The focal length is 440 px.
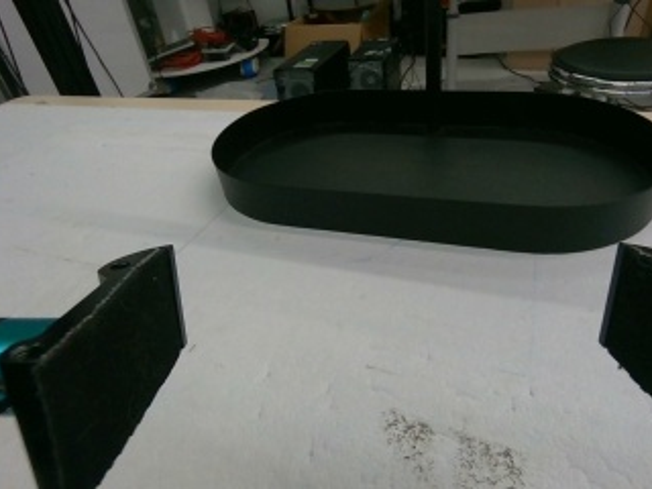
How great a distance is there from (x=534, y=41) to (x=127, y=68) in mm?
2024

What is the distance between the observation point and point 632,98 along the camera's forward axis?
0.917 metres

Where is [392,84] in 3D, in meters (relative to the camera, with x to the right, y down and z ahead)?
(0.285, -0.684, 1.882)

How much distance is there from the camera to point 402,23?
2.532m

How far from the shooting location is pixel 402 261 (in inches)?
9.41

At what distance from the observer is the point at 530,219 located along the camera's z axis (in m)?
0.218

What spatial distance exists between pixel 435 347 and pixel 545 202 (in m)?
0.131

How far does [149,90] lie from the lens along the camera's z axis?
8.374ft

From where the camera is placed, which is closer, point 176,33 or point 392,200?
point 392,200

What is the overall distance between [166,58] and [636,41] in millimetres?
2369

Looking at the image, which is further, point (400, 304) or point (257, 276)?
point (257, 276)

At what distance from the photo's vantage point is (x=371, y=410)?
0.171m

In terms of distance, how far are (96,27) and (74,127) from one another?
7.104 feet

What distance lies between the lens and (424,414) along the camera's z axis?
0.167 metres

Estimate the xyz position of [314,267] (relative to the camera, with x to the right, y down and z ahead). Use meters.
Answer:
(-0.006, 0.013, 0.245)

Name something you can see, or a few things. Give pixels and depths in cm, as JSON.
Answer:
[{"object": "black oval tray", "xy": [443, 219], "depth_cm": 23.5}]

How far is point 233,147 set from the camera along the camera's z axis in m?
0.350
